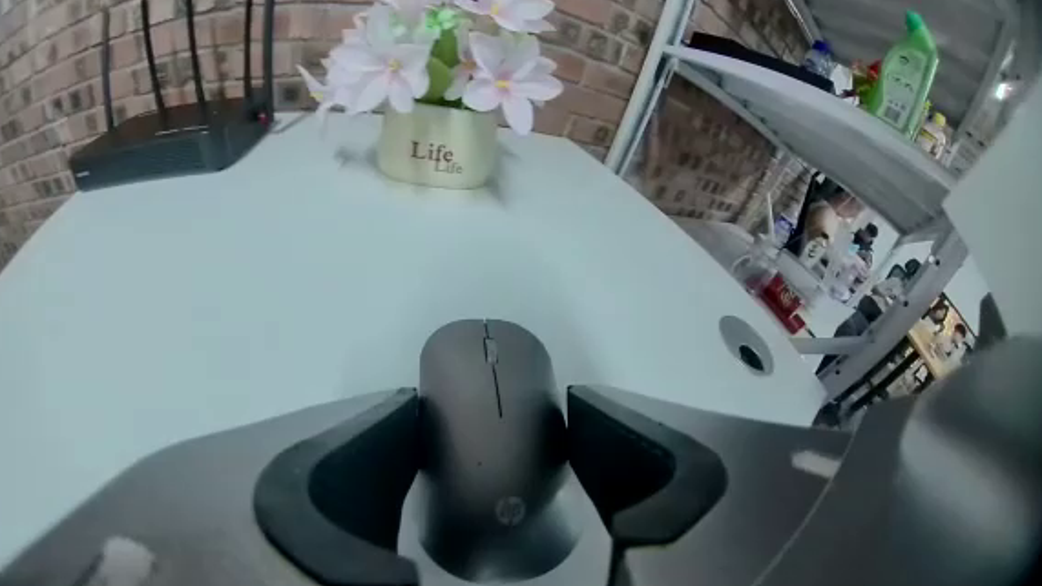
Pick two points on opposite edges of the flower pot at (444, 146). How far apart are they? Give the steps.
Physical span ~ 7.3 cm
Edge pixels: (433, 184), (442, 106)
Apparent span = sqrt((442 - 433)**2 + (184 - 106)**2) = 79 px
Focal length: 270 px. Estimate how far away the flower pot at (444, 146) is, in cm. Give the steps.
Distance from the camera = focal length * physical span / apparent span = 270 * 7.3 / 79 = 24.9 cm
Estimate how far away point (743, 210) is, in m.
1.000
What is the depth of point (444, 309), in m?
0.159
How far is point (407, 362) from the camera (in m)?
0.129
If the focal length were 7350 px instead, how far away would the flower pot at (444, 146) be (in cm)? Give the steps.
Distance from the camera = focal length * physical span / apparent span = 7350 * 7.3 / 79 = 679.2 cm
